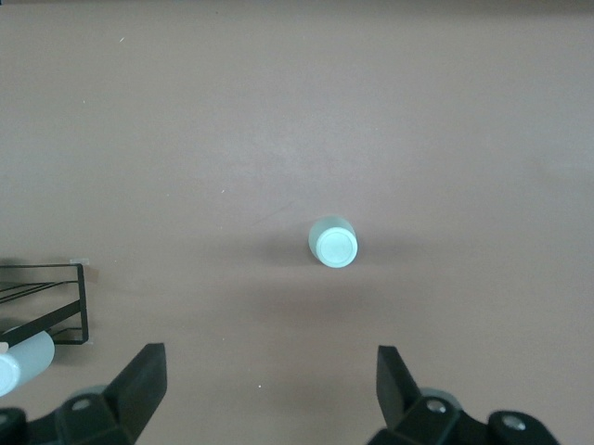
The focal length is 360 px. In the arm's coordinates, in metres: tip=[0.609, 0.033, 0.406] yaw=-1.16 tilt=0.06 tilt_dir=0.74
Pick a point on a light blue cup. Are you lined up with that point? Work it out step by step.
Light blue cup: pixel (332, 238)
Where the gripper would land: (295, 246)
Error right in the image ~ 0.053 m
Error up in the image ~ 0.019 m
Image right, in the arm's axes = (cos(yaw), sin(yaw)) = (cos(-1.16), sin(-1.16)) = (0.399, -0.917)
Image up, in the arm's axes = (-sin(yaw), cos(yaw)) = (0.917, 0.399)
Move = error right * image right + error up * image up = 0.053 * (0.399, -0.917) + 0.019 * (0.917, 0.399) = (0.039, -0.041) m
Goal = tip + move = (0.609, 0.033) + (0.039, -0.041) = (0.648, -0.008) m
Distance to move = sqrt(0.039**2 + (-0.041)**2) = 0.057 m
Lined up (within 0.02 m)? 0.057 >= 0.02, so no
